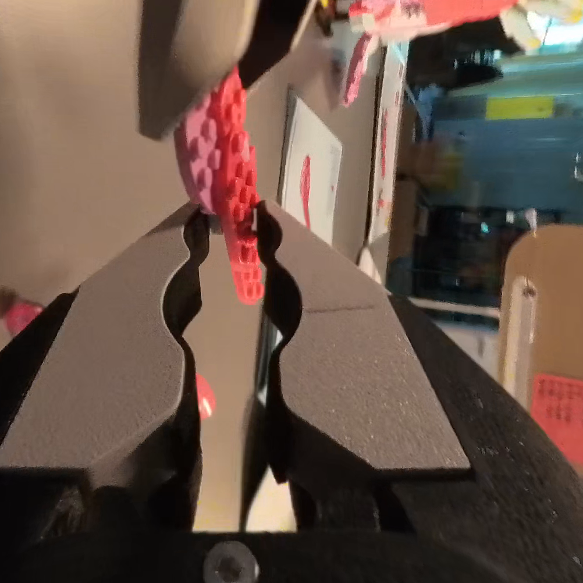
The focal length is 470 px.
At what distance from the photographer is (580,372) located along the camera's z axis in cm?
51.5

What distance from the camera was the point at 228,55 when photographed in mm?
80

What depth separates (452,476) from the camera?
0.228 feet

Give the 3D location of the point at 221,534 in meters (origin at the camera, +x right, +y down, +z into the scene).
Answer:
(-0.008, 0.027, 0.056)

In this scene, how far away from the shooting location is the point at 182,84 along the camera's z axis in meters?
0.081

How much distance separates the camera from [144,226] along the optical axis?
0.177m

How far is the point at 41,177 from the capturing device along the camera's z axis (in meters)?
0.129

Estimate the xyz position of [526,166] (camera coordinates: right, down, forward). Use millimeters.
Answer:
(2339, -1305, 4971)

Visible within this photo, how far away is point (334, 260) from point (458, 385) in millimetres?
38

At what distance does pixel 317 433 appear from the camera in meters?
0.072

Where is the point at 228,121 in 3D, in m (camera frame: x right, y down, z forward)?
(-0.016, -0.042, 0.111)

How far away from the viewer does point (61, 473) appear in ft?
0.207

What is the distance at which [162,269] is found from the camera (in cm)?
10.0
